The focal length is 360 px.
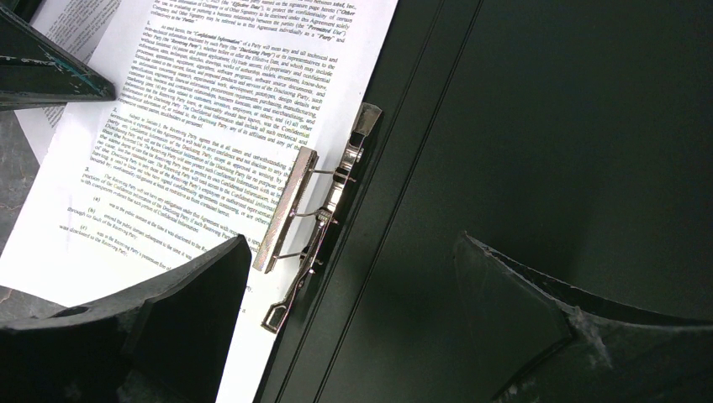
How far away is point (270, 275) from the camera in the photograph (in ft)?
0.68

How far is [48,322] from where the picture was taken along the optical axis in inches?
2.45

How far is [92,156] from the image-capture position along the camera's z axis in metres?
0.27

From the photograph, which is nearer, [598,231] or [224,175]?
[598,231]

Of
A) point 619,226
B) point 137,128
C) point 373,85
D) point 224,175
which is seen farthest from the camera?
point 137,128

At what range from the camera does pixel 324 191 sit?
20.5 centimetres

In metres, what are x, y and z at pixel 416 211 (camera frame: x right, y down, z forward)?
(0.032, 0.004, 0.187)

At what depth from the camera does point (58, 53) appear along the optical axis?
0.24 metres

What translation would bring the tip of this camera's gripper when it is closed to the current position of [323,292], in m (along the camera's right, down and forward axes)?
(-0.015, 0.032, 0.048)

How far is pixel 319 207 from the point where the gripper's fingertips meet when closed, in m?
0.05

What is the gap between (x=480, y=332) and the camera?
119mm

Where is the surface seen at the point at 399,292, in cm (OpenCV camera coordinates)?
(2.3, 4.6, 18.4)

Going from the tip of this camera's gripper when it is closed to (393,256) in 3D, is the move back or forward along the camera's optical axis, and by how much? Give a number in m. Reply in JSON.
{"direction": "forward", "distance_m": 0.038}

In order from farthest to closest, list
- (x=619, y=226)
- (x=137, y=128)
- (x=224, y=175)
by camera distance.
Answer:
(x=137, y=128), (x=224, y=175), (x=619, y=226)

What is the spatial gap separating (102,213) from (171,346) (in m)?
0.22

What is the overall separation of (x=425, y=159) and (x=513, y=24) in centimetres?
8.2

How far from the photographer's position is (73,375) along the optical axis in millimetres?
58

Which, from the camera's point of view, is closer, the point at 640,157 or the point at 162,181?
the point at 640,157

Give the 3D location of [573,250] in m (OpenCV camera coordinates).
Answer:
(0.098, 0.022, 0.162)

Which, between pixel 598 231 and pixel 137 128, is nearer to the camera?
pixel 598 231

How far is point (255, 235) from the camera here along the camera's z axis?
21.5 centimetres

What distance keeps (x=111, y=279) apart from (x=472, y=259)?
24.3 cm

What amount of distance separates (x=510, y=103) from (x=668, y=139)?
6.7 cm

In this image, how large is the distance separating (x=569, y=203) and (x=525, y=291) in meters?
0.10

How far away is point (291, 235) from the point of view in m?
0.21

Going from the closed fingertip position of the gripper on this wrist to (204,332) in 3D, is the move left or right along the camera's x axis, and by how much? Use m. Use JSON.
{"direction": "left", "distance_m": 0.042}

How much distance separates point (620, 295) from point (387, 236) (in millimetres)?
106
